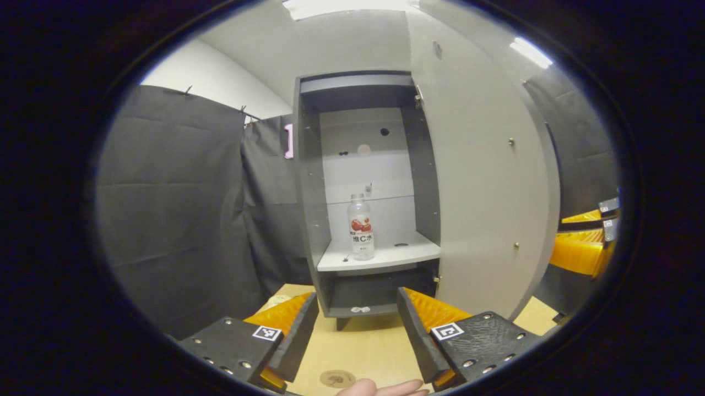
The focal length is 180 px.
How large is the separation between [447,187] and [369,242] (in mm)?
288

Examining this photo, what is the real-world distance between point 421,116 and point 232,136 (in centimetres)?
139.2

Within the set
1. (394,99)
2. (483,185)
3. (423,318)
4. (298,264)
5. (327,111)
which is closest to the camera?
(423,318)

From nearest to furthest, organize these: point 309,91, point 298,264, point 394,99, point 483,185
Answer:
point 483,185
point 309,91
point 394,99
point 298,264

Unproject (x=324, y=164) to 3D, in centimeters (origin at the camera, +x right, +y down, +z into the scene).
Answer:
(-12.0, -18.0, 76.3)

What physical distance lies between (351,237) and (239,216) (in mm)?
985

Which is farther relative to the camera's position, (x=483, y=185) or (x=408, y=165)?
(x=408, y=165)

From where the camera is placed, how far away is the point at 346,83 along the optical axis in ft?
1.478

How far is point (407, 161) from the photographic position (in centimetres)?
73.6

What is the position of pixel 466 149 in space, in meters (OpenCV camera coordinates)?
(0.235, -0.119, 0.292)

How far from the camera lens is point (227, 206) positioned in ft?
3.275

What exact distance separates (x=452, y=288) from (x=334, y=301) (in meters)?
0.425

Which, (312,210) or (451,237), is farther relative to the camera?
(312,210)

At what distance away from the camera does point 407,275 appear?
0.682 meters

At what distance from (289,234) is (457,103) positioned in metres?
1.202

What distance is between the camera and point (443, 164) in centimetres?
40.5

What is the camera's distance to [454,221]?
37.8cm

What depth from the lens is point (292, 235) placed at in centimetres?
114.2

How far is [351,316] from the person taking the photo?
0.463 metres

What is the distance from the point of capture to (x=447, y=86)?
27.6 centimetres

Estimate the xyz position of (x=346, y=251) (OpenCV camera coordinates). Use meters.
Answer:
(-0.020, 0.207, 0.607)

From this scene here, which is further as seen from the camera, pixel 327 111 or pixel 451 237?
pixel 327 111

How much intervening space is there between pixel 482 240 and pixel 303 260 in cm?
113.0
